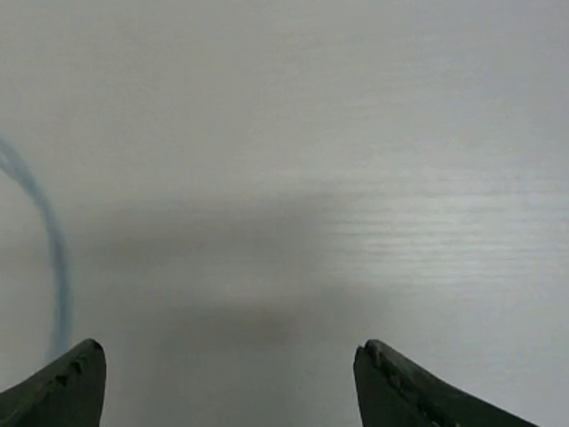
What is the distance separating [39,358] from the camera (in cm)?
21.9

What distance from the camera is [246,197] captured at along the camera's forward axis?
0.219 metres

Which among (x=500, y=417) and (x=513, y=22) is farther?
(x=513, y=22)

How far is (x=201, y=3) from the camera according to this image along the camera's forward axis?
22.3 centimetres

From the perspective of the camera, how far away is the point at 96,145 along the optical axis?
0.728 ft

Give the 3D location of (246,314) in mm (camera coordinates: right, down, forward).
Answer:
(-15, 39, 218)

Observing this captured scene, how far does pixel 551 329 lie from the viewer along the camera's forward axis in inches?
8.43

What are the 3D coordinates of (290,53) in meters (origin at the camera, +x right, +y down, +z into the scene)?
(0.002, -0.060, 0.221)

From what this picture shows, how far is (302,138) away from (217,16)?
5.7cm

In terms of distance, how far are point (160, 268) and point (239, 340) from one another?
0.137 ft

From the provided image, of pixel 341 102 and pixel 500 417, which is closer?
pixel 500 417

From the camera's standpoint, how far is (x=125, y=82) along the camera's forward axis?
0.730 feet

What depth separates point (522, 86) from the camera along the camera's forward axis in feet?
0.715

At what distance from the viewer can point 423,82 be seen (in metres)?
0.219

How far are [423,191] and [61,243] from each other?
14.2 cm

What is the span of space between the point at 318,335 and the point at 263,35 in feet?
0.380

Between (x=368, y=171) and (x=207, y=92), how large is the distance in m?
0.068

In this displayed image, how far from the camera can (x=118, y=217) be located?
22.1 cm

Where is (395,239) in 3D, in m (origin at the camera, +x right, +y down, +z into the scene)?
(0.041, 0.010, 0.217)

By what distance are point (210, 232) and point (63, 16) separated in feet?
0.339

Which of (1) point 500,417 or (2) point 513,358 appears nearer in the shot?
(1) point 500,417
